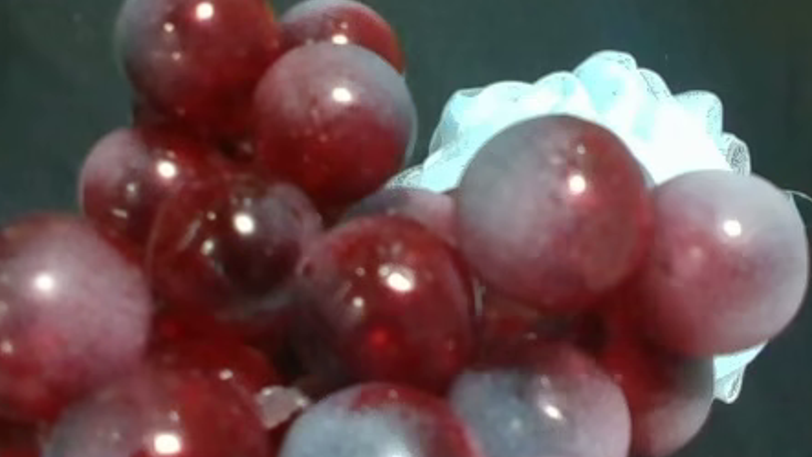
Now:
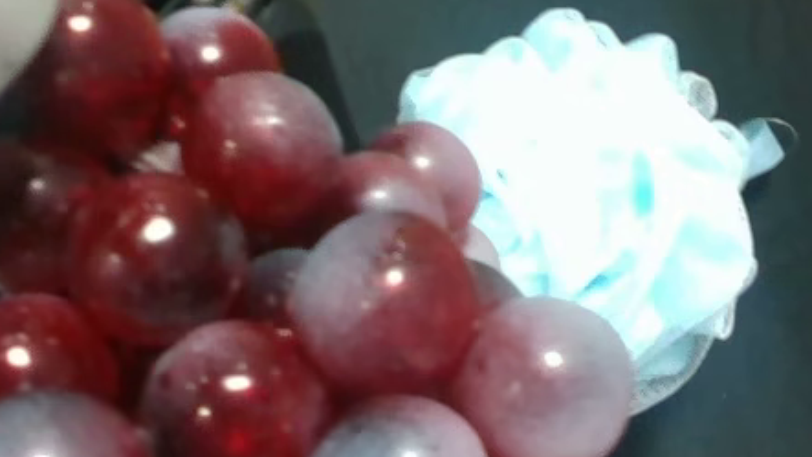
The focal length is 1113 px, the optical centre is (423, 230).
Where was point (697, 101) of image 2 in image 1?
[733, 163]
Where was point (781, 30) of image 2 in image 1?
out of view
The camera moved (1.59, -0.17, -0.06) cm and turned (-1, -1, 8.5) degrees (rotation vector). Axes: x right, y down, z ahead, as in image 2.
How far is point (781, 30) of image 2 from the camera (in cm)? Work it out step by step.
Match in image 1: out of view, so can't triangulate
Estimated depth ~ 49.3 cm
